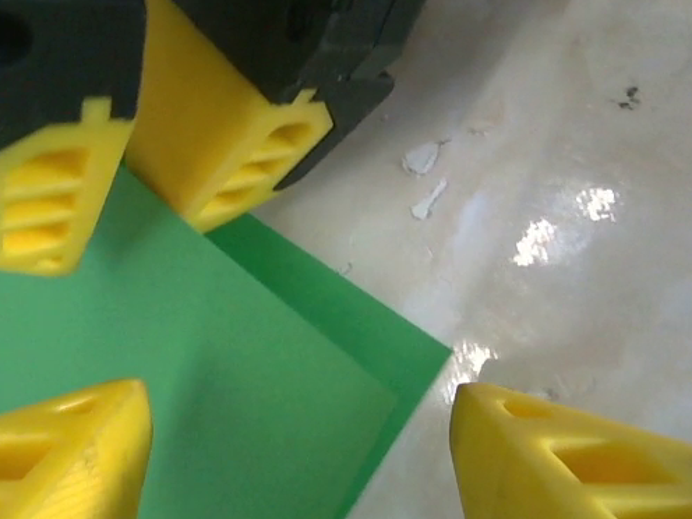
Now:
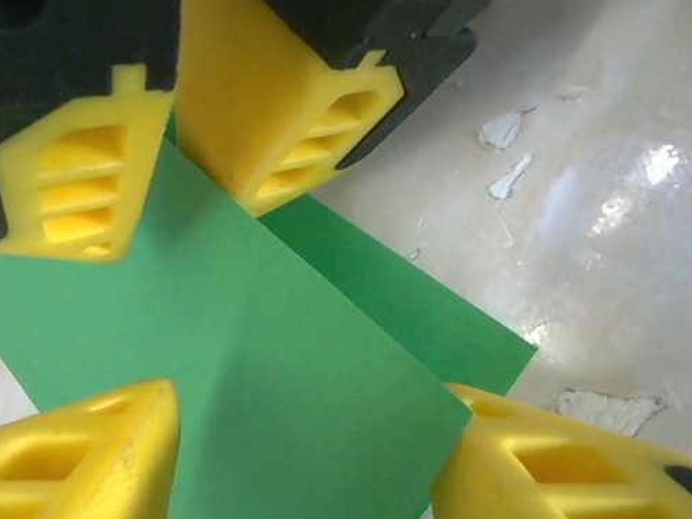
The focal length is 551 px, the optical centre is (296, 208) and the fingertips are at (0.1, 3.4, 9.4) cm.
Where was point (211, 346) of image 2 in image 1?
[160, 352]
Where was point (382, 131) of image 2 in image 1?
[315, 158]
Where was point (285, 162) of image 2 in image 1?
[228, 183]
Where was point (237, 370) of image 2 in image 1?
[185, 373]
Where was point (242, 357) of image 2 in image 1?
[189, 361]
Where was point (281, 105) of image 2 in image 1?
[225, 133]
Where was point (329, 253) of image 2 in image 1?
[270, 266]
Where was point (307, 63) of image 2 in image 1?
[250, 98]
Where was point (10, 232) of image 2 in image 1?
out of view
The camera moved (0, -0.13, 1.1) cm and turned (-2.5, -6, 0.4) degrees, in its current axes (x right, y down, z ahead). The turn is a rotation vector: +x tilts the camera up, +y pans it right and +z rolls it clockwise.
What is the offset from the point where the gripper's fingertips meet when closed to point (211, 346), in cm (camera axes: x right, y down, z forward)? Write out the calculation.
In image 1: (160, 352)
Lens distortion: small
Corrected for the turn = (160, 352) rotated by (2.5, 6, -0.4) degrees = (222, 325)
Disparity in y = 325 - 346 = -21 px
Pixels from centre = 325 - 208 = 117 px
Depth = (focal length × move down - pixels from centre × move ahead) / disparity = (551 × (-0.13) - 117 × 1.1) / (-21) = (-71.63 - 128.7) / (-21) = -200.33 / (-21) = 9.5 cm
Right of the camera = (x - centre x) × depth / focal length = (211 - 296) × 9.5 / 551 = -1.5 cm
Down from the camera = (y - centre y) × depth / focal length = (346 - 208) × 9.5 / 551 = 2.4 cm
Offset = (right, down, depth) - fingertips = (-1.5, 2.4, 9.5) - (0.1, 3.4, 9.4) = (-1.6, -1.0, 0.1) cm
If I closed now, would that point be between the fingertips? maybe
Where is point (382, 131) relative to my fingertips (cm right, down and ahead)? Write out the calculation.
In image 1: (315, 158)
Lens distortion: small
Corrected for the turn = (315, 158) rotated by (2.5, 6, -0.4) degrees = (373, 133)
Disparity in x = 373 - 382 = -9 px, too small to triangulate
Estimated depth ≈ 9.8 cm
Right of the camera = (x - centre x) × depth / focal length = (382 - 296) × 9.8 / 551 = 1.5 cm
Down from the camera = (y - centre y) × depth / focal length = (131 - 208) × 9.8 / 551 = -1.4 cm
Offset = (right, down, depth) - fingertips = (1.5, -1.4, 9.8) - (0.1, 3.4, 9.4) = (1.4, -4.8, 0.4) cm
If I closed now, would that point be between the fingertips? no
